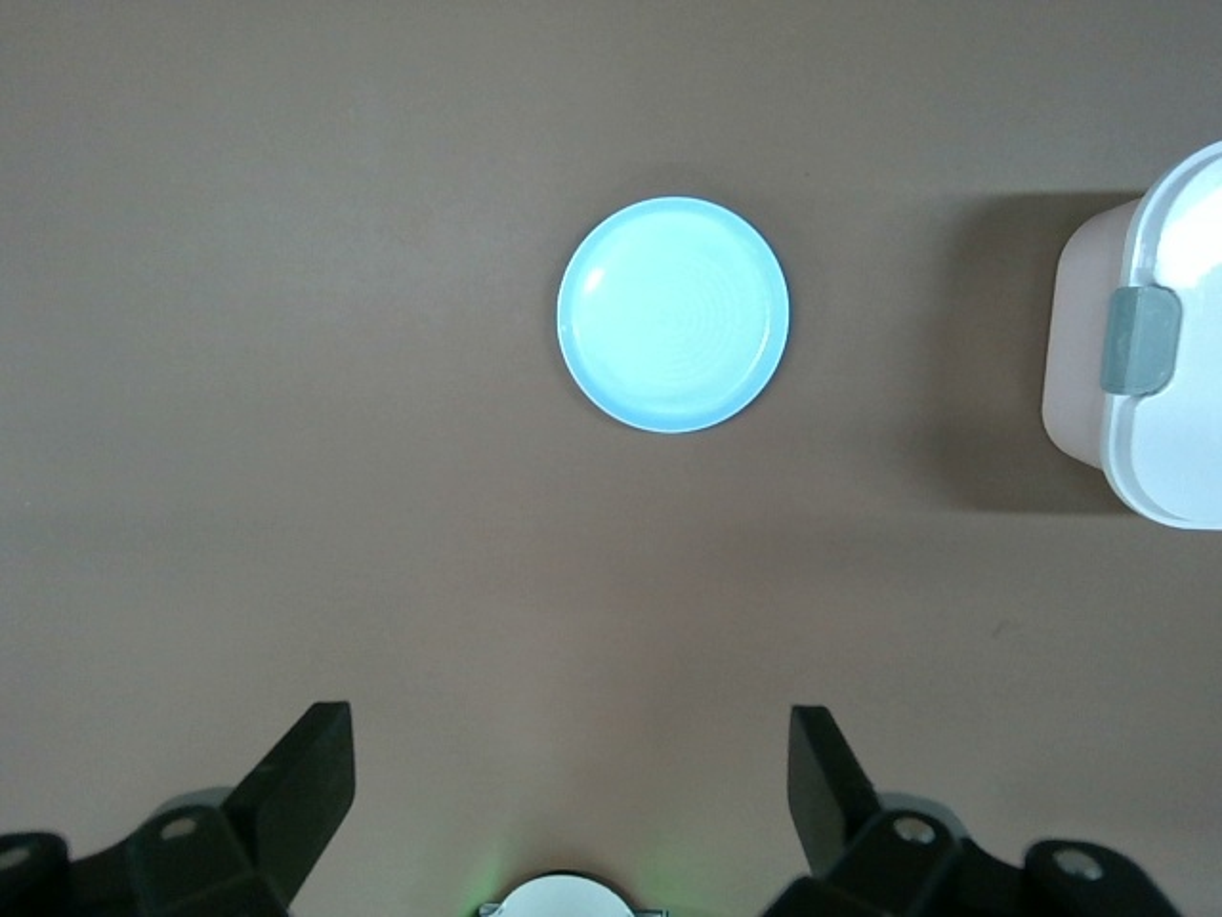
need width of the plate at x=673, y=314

18.3cm

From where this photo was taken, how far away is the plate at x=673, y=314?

60.2cm

